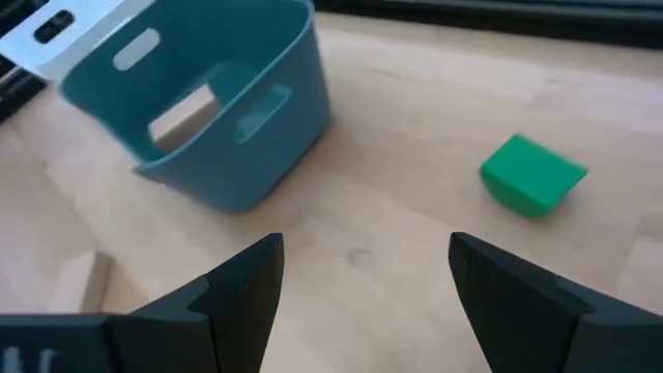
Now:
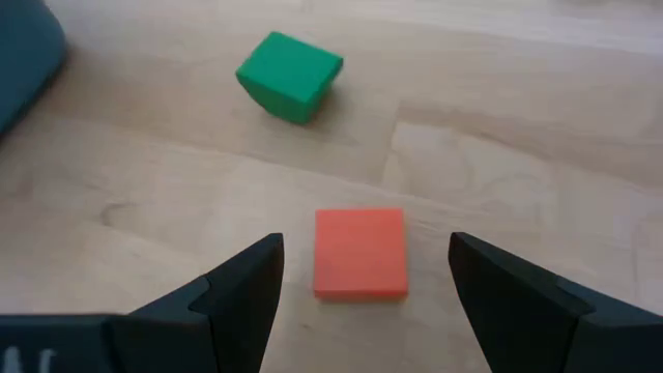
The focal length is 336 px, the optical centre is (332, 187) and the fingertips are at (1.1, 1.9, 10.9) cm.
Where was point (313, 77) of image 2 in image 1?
[555, 183]
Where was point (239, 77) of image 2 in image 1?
[483, 171]
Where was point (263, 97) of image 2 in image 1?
[500, 191]
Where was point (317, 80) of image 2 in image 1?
[559, 187]
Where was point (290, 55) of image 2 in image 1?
[533, 160]
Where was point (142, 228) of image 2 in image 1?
[379, 273]
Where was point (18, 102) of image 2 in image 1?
[297, 154]
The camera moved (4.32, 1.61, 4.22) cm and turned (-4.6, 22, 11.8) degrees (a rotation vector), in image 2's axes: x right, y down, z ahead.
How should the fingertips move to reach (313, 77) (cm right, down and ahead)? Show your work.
Match in image 1: (555, 183)
Lens distortion: small
Corrected for the turn = (555, 183) rotated by (4.6, -22, -11.8) degrees = (395, 131)
Shift in x = 395 - 313 = 82 px
Pixels from centre = 395 - 332 = 63 px
Depth = (focal length * move right - pixels from centre * move ahead) / shift = (336 * 4.32 - 63 * 4.22) / 82 = (1451.52 - 265.86) / 82 = 1185.66 / 82 = 14.5 cm
Right of the camera = (x - centre x) * depth / focal length = (313 - 332) * 14.5 / 336 = -0.8 cm
Down from the camera = (y - centre y) * depth / focal length = (77 - 187) * 14.5 / 336 = -4.7 cm
Offset = (right, down, depth) - fingertips = (-0.8, -4.7, 14.5) - (1.1, 1.9, 10.9) = (-1.9, -6.6, 3.6) cm
Between the fingers? no
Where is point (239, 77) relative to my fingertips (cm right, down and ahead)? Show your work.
Match in image 1: (483, 171)
Lens distortion: small
Corrected for the turn = (483, 171) rotated by (4.6, -22, -11.8) degrees = (338, 131)
Shift in x = 338 - 239 = 99 px
Pixels from centre = 338 - 332 = 6 px
Depth = (focal length * move right - pixels from centre * move ahead) / shift = (336 * 4.32 - 6 * 4.22) / 99 = (1451.52 - 25.32) / 99 = 1426.2 / 99 = 14.4 cm
Right of the camera = (x - centre x) * depth / focal length = (239 - 332) * 14.4 / 336 = -4.0 cm
Down from the camera = (y - centre y) * depth / focal length = (77 - 187) * 14.4 / 336 = -4.7 cm
Offset = (right, down, depth) - fingertips = (-4.0, -4.7, 14.4) - (1.1, 1.9, 10.9) = (-5.1, -6.6, 3.5) cm
Between the fingers? no
